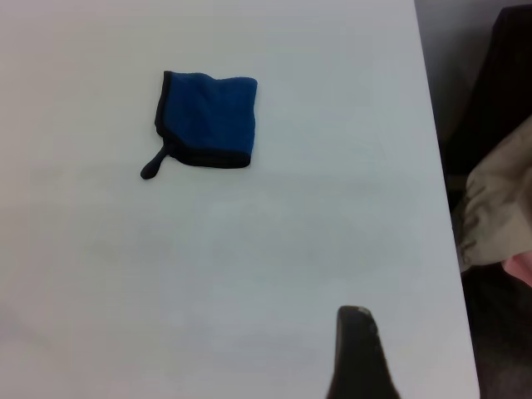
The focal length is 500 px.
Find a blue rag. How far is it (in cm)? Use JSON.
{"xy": [206, 122], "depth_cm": 55.4}
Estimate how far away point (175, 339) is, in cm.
45.6
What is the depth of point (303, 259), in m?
0.49
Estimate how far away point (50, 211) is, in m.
0.51
